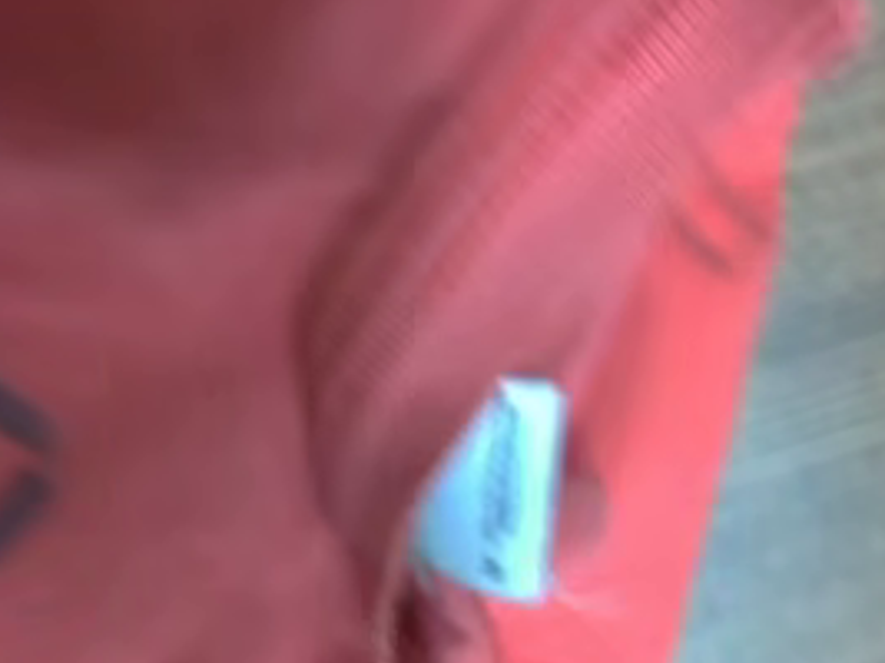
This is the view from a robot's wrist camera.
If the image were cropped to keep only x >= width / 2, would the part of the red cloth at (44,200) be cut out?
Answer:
Yes
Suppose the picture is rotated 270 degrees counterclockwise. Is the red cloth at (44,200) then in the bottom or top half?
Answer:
Top
